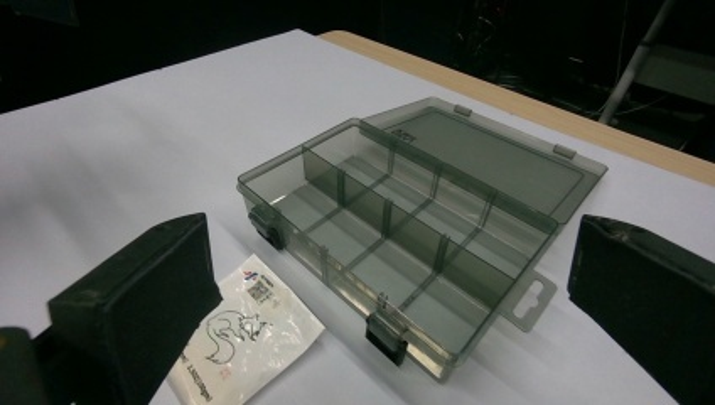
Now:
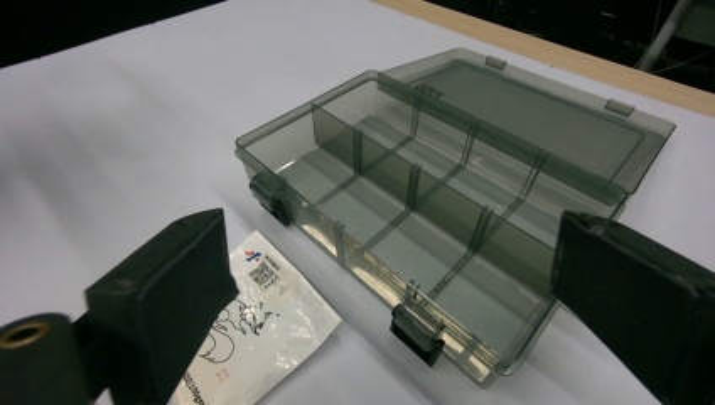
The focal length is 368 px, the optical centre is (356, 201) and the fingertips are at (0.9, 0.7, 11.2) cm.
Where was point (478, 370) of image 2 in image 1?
[434, 366]
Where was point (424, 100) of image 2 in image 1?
[397, 144]
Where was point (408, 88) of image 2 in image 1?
[385, 134]
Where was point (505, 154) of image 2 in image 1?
[465, 190]
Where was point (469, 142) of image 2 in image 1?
[436, 180]
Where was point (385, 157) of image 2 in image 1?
[364, 193]
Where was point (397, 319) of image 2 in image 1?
[370, 326]
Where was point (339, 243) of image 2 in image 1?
[324, 264]
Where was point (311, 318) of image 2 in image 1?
[300, 326]
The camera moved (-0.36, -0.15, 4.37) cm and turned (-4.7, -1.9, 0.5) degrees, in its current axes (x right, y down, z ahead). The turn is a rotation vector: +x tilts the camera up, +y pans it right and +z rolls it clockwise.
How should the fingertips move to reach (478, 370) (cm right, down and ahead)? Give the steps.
Match in image 1: (434, 366)
Lens distortion: small
Without the rotation = (434, 366) rotated by (4.7, 1.9, -0.5) degrees = (445, 331)
Parallax in y = 331 - 370 = -39 px
Pixels from centre = 331 - 201 = 130 px
Depth = (focal length × move down - pixels from centre × move ahead) / parallax = (368 × (-0.15) - 130 × 4.37) / (-39) = (-55.2 - 568.1) / (-39) = -623.3 / (-39) = 16.0 cm
Right of the camera = (x - centre x) × depth / focal length = (478 - 356) × 16.0 / 368 = 5.3 cm
Down from the camera = (y - centre y) × depth / focal length = (370 - 201) × 16.0 / 368 = 7.3 cm
From the fingertips = (right, down, depth) - fingertips = (5.3, 7.3, 16.0) - (0.9, 0.7, 11.2) = (4.4, 6.6, 4.8) cm
Between the fingers? no
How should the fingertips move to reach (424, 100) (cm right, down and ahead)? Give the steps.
Match in image 1: (397, 144)
Lens distortion: small
Without the rotation = (397, 144) rotated by (4.7, 1.9, -0.5) degrees = (410, 112)
Parallax in x = 410 - 424 = -14 px
Pixels from centre = 410 - 356 = 54 px
Depth = (focal length × move right - pixels from centre × move ahead) / parallax = (368 × (-0.36) - 54 × 4.37) / (-14) = (-132.48 - 235.98) / (-14) = -368.46 / (-14) = 26.3 cm
Right of the camera = (x - centre x) × depth / focal length = (424 - 356) × 26.3 / 368 = 4.9 cm
Down from the camera = (y - centre y) × depth / focal length = (100 - 201) × 26.3 / 368 = -7.2 cm
From the fingertips = (right, down, depth) - fingertips = (4.9, -7.2, 26.3) - (0.9, 0.7, 11.2) = (4.0, -7.9, 15.1) cm
Between the fingers? no
